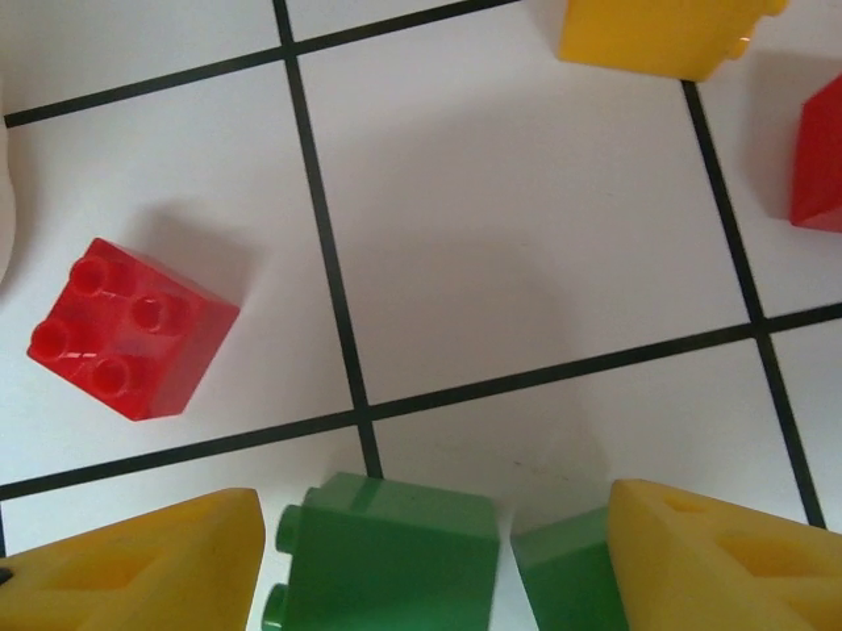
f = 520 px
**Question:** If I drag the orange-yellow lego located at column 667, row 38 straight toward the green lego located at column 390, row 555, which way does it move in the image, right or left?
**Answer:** left

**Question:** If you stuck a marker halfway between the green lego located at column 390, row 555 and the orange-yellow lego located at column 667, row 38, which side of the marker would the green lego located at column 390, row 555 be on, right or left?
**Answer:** left

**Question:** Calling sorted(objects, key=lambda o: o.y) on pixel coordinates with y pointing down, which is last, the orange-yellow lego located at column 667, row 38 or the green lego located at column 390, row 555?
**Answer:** the green lego

